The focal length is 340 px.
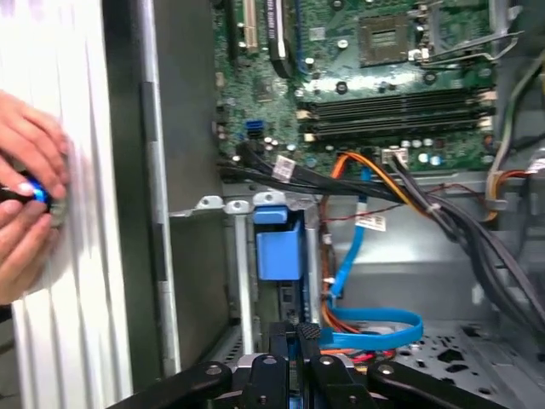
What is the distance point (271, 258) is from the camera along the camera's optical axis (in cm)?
18.4

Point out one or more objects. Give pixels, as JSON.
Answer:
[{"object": "blue flat cable", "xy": [375, 342]}]

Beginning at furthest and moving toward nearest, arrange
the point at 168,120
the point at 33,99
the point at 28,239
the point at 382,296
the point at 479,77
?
the point at 33,99 → the point at 28,239 → the point at 382,296 → the point at 479,77 → the point at 168,120

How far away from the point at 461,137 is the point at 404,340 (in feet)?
0.67

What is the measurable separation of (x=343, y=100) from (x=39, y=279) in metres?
0.41

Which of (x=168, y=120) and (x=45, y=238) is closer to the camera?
(x=168, y=120)

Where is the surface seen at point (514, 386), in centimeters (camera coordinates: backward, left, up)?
(-21.6, -15.8, -11.5)

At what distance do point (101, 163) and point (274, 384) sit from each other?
0.36 meters

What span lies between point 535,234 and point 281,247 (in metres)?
0.18

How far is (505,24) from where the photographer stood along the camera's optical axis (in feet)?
0.84

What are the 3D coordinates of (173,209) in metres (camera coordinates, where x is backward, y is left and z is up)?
(-0.199, 0.057, -0.001)

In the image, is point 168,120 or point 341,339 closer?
point 341,339

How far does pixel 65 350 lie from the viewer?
40.9cm

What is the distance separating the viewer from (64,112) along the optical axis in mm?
391

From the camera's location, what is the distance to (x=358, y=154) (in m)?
0.27

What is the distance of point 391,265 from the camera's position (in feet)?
1.07

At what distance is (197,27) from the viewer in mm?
280

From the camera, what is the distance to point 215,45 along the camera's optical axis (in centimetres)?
32.8
